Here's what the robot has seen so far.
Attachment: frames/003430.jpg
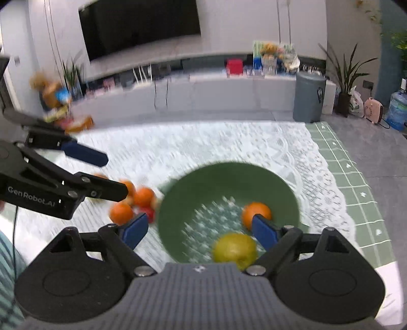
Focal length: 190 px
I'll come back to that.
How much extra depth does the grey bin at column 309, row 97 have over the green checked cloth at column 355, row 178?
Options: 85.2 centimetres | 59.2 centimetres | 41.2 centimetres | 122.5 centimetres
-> 85.2 centimetres
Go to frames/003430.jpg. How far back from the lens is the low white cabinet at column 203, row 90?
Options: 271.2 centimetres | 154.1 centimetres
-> 154.1 centimetres
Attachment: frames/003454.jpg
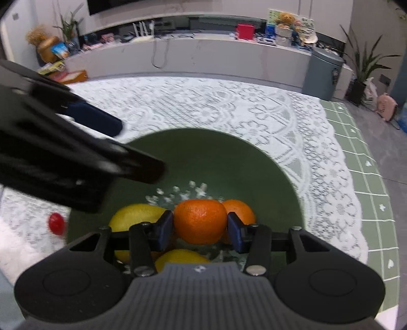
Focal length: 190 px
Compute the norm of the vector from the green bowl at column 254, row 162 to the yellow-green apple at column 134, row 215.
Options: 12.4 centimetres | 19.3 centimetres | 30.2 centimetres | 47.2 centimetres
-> 12.4 centimetres
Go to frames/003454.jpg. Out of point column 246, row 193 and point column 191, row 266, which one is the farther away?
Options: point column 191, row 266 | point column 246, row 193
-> point column 246, row 193
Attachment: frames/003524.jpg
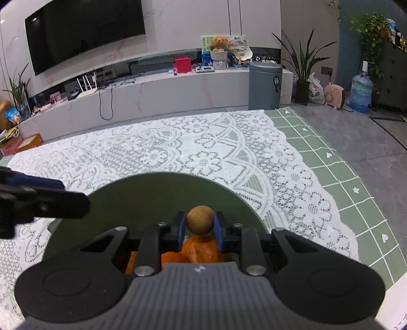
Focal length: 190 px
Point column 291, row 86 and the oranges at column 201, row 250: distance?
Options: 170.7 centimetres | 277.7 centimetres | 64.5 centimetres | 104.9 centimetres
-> 170.7 centimetres
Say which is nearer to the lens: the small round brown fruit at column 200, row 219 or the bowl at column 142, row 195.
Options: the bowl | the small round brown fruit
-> the small round brown fruit
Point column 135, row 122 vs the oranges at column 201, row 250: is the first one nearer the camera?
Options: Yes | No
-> No
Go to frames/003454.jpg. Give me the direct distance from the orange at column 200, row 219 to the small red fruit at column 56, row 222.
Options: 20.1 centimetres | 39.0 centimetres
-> 20.1 centimetres
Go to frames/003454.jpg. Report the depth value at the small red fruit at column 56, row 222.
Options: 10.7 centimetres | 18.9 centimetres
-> 18.9 centimetres
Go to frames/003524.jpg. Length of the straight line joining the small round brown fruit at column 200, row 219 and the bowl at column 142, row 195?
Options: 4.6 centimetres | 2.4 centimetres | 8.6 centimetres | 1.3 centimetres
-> 8.6 centimetres
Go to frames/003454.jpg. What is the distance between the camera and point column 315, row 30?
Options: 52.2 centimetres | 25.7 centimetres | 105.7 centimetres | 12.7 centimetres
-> 105.7 centimetres
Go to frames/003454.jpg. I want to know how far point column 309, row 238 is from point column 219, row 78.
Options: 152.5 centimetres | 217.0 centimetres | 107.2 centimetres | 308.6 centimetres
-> 152.5 centimetres
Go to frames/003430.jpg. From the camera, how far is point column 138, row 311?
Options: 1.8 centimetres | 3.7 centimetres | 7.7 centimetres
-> 3.7 centimetres
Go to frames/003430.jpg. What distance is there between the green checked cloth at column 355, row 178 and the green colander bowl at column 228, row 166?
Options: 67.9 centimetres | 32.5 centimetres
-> 32.5 centimetres
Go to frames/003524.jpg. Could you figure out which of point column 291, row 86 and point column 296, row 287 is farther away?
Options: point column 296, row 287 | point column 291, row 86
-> point column 291, row 86
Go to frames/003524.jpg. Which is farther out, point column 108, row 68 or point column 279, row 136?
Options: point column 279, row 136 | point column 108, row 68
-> point column 108, row 68
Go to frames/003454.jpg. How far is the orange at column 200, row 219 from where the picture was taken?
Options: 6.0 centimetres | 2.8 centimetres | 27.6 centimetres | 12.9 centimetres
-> 12.9 centimetres
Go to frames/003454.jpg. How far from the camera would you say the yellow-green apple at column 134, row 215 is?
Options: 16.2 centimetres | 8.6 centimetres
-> 16.2 centimetres
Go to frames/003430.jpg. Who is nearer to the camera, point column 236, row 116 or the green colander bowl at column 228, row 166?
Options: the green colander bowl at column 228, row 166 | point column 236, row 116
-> the green colander bowl at column 228, row 166
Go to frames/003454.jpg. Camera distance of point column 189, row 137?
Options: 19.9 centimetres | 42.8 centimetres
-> 19.9 centimetres
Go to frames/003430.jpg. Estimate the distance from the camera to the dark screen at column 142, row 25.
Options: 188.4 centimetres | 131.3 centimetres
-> 131.3 centimetres
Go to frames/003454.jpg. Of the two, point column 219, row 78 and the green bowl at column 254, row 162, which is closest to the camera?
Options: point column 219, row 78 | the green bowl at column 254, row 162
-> the green bowl at column 254, row 162
